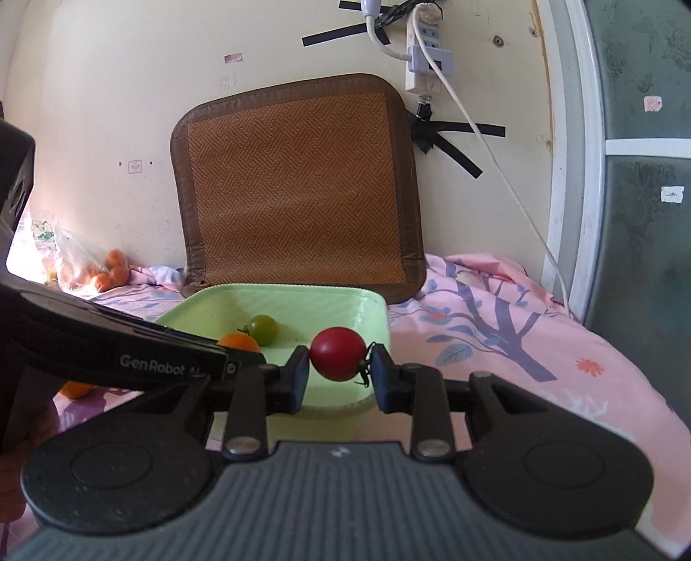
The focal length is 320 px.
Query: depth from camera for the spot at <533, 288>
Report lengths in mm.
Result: 418
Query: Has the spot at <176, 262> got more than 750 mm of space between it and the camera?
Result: No
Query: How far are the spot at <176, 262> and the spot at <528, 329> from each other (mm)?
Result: 539
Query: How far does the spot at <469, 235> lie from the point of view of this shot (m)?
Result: 0.486
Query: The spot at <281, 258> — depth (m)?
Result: 0.486
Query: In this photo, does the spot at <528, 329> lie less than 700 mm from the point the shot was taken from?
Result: Yes
